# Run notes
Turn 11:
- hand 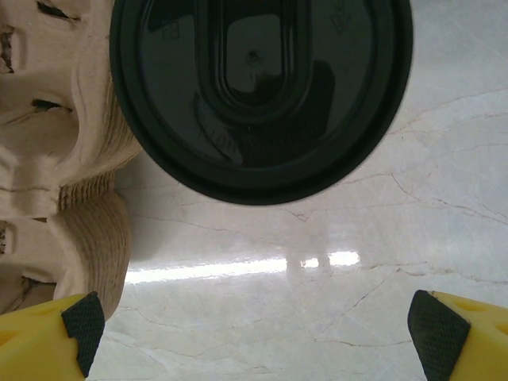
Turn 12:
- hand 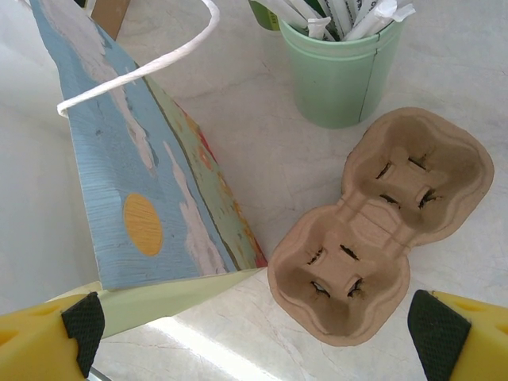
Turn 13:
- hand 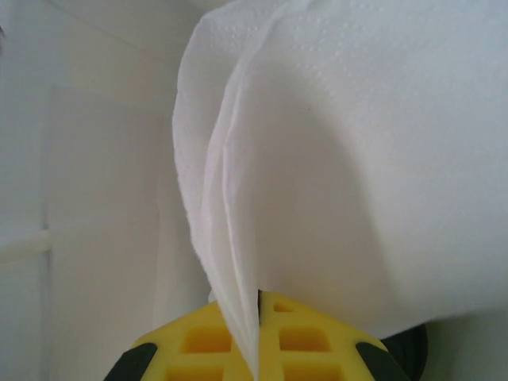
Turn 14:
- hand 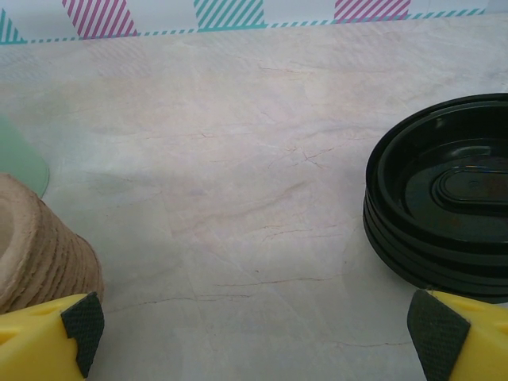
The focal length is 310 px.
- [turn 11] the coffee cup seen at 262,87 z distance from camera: 84 mm
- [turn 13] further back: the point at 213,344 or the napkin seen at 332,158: the napkin seen at 332,158
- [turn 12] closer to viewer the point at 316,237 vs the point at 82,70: the point at 82,70
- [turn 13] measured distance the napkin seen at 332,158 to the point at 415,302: 70 mm
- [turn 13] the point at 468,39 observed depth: 106 mm
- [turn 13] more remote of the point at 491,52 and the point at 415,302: the point at 415,302
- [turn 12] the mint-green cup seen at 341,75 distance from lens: 269 mm
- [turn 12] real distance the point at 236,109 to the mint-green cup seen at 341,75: 176 mm
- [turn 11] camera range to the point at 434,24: 180 mm
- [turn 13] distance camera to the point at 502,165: 111 mm
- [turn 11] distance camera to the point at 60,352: 75 mm
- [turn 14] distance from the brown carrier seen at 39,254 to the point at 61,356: 36 mm
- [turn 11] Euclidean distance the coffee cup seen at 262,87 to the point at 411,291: 206 mm
